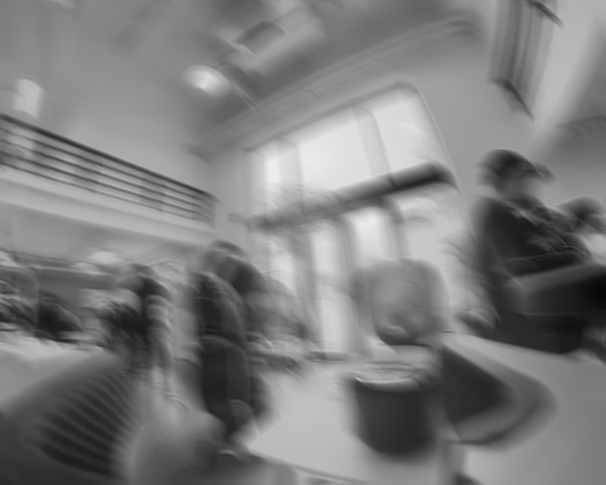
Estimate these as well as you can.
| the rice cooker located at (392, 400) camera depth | 38 cm |
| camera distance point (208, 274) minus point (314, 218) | -259 cm |
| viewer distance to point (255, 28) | 260 cm |
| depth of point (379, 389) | 40 cm |
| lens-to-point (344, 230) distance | 384 cm |
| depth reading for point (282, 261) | 437 cm |
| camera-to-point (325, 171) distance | 419 cm |
